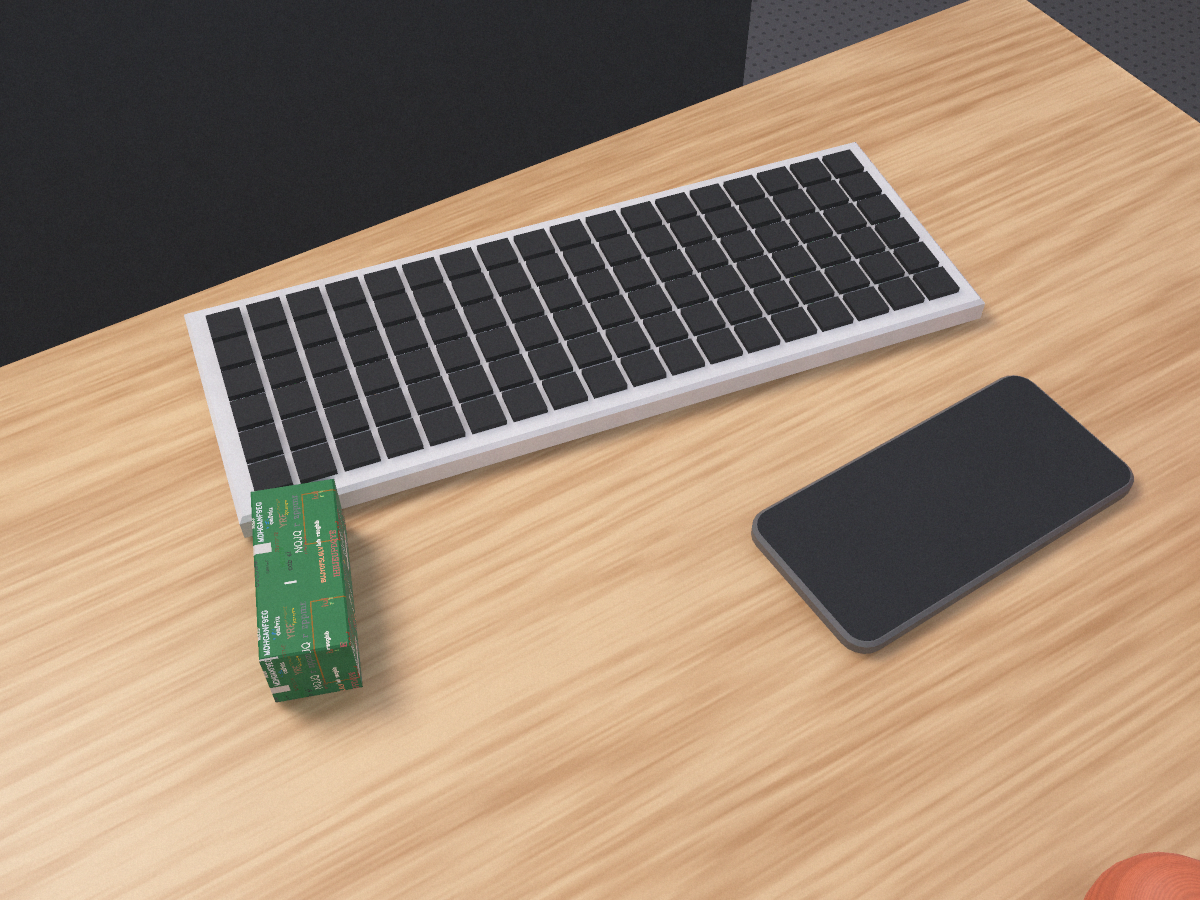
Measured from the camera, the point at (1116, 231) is 674 mm away.
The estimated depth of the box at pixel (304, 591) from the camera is 497 mm.
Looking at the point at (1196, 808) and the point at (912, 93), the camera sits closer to the point at (1196, 808).
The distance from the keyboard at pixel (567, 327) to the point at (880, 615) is 196 mm.
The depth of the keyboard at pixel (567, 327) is 607 mm.
